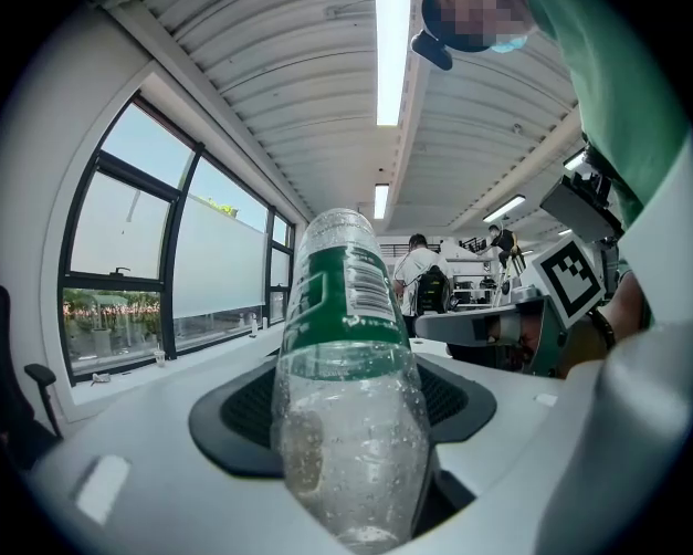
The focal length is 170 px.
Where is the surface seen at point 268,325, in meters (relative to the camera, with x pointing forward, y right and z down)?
(2.548, -1.298, 0.801)

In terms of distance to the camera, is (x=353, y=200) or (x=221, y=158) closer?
(x=221, y=158)

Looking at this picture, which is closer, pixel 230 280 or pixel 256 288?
pixel 230 280

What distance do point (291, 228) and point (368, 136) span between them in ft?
8.31

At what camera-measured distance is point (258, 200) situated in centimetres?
237.0

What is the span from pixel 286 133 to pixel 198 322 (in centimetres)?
235.4

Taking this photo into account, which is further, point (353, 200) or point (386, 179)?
point (353, 200)

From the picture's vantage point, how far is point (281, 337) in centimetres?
254.4

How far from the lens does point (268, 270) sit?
2661mm

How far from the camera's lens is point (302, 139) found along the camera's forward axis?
165.1 centimetres

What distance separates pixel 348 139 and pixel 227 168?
1562 millimetres

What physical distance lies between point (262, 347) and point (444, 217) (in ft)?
15.42

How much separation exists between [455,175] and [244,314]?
3898mm

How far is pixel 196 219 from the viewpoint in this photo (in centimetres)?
132.4

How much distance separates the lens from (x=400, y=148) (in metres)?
1.70

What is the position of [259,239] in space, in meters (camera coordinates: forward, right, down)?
(2.471, -1.411, -0.619)

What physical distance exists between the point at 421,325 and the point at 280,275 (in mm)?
3300

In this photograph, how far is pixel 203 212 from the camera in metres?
1.41

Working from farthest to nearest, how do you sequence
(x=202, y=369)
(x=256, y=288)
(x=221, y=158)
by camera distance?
(x=256, y=288) → (x=221, y=158) → (x=202, y=369)

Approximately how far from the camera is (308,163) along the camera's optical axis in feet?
6.85

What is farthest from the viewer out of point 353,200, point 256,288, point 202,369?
point 353,200

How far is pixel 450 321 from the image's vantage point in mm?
131

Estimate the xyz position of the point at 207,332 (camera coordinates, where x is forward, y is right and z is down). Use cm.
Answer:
(149.5, -156.5, 62.1)
